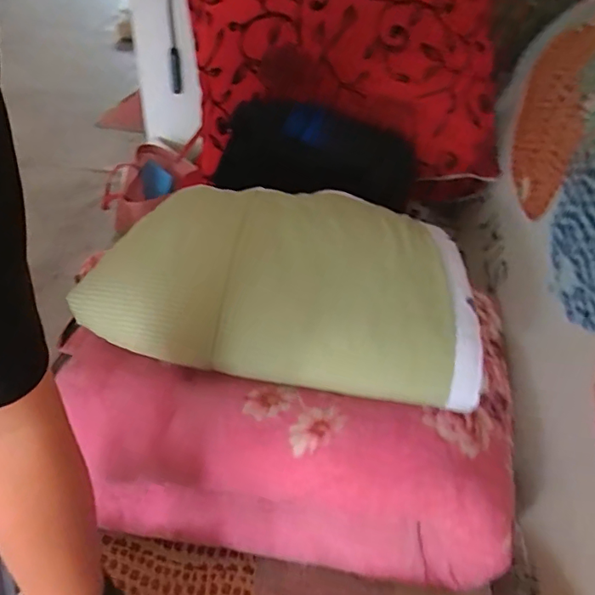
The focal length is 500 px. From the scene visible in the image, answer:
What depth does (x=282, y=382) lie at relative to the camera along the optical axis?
55.4cm

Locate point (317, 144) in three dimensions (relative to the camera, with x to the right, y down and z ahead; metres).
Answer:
(0.035, -0.264, 0.864)

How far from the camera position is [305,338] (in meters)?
0.541

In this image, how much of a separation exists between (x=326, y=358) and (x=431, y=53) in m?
0.685

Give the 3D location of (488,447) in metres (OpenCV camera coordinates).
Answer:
(0.206, 0.162, 0.541)

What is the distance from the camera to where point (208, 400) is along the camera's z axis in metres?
0.532

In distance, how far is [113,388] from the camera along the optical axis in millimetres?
541

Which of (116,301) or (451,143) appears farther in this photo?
(451,143)

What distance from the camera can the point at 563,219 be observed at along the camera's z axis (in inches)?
26.99

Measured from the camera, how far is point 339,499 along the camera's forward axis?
506 mm

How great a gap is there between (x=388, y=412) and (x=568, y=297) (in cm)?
28.7

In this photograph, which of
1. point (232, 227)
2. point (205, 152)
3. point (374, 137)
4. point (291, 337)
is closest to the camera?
point (291, 337)

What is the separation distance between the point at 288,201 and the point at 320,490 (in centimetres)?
38.7

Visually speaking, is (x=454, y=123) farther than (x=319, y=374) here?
Yes

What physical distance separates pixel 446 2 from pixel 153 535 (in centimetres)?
95.8

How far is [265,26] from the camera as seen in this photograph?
0.934 metres

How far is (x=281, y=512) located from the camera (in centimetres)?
54.5

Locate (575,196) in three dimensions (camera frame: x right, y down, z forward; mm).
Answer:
(363, -132, 654)

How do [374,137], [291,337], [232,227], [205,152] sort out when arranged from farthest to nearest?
[205,152], [374,137], [232,227], [291,337]

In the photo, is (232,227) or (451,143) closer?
(232,227)

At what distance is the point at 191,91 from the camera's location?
1606 millimetres

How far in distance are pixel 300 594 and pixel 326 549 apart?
0.231ft

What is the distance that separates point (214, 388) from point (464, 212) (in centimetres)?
73.5
